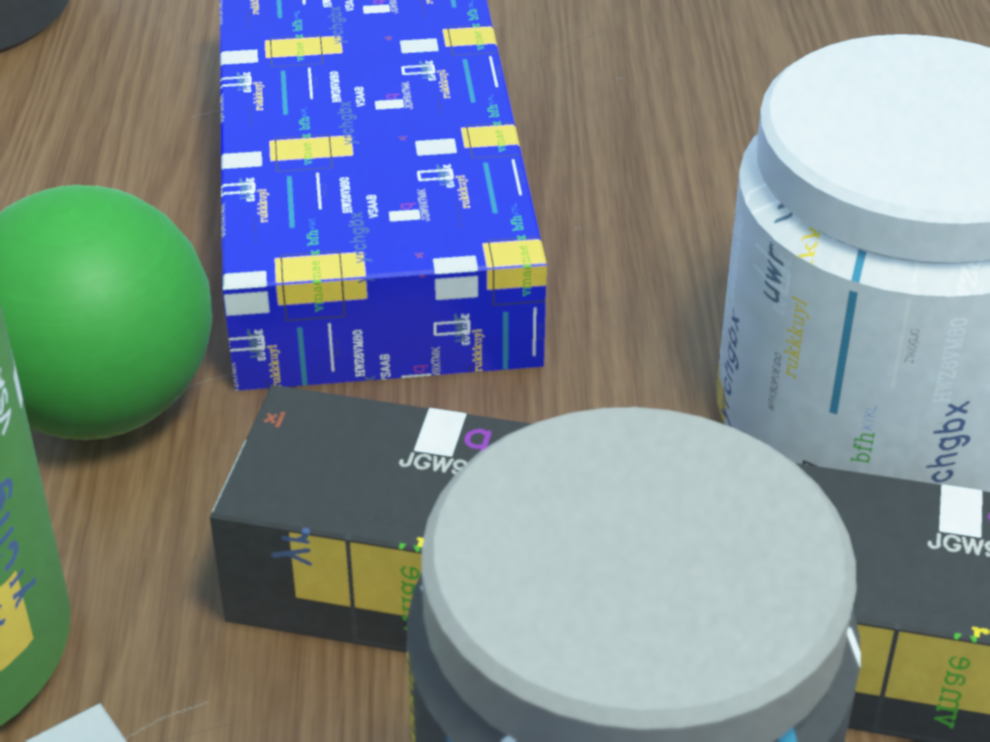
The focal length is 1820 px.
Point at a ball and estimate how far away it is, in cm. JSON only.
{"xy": [100, 309], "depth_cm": 44.7}
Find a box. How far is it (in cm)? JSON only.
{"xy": [372, 195], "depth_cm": 51.0}
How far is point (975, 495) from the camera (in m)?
0.421
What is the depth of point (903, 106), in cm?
43.6
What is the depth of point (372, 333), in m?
0.496
